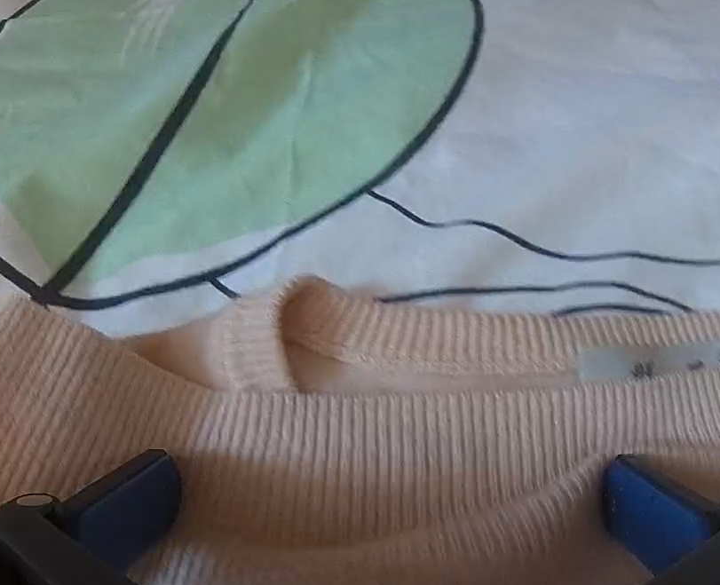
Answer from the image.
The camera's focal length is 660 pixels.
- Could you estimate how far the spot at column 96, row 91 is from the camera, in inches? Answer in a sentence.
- Measured from the camera, the spot at column 96, row 91 is 9.3 in away.
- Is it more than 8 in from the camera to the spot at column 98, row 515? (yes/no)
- no
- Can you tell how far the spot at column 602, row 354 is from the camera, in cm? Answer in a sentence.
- Along the camera's viewing axis, the spot at column 602, row 354 is 15.6 cm out.
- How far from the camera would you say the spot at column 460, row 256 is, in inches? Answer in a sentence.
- The spot at column 460, row 256 has a depth from the camera of 7.1 in.
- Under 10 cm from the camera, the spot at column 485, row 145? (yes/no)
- no
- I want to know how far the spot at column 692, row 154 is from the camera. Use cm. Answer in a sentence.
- The spot at column 692, row 154 has a depth from the camera of 21.6 cm.
